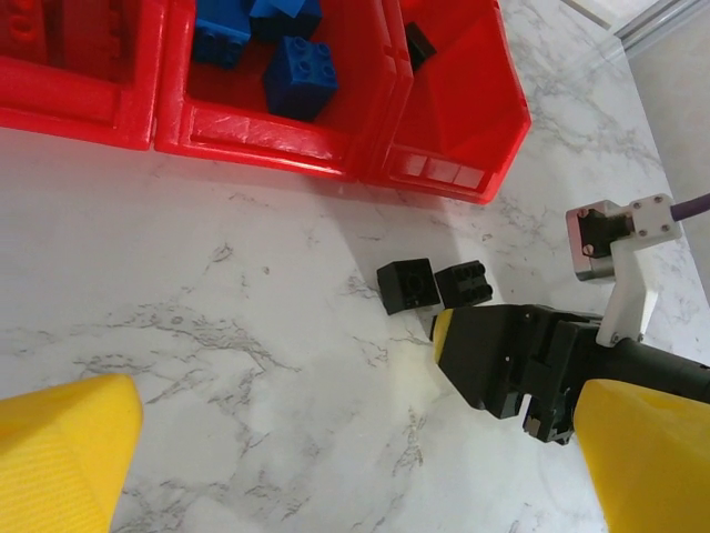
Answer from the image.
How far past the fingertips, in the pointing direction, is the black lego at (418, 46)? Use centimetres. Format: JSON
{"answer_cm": 31.5}
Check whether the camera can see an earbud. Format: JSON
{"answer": false}
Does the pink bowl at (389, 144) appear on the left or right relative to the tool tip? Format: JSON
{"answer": null}
